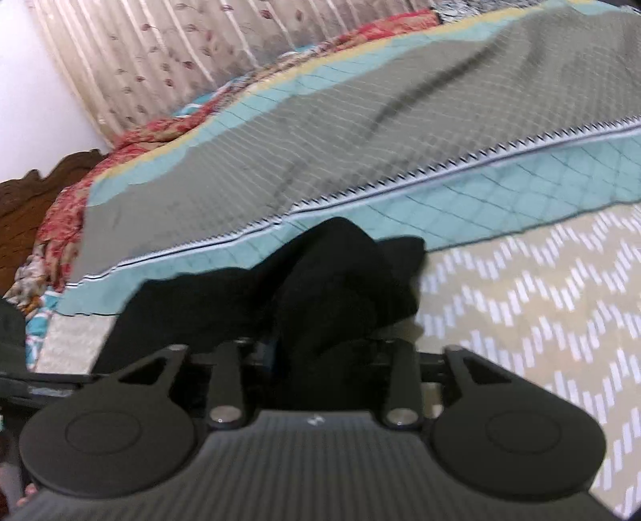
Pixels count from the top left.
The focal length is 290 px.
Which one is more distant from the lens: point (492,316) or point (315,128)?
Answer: Point (315,128)
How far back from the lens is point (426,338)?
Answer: 6.6 inches
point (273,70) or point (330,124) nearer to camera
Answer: Point (330,124)
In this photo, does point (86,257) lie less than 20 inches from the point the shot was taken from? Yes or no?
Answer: No
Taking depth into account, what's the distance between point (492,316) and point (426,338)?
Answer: 1.7 inches
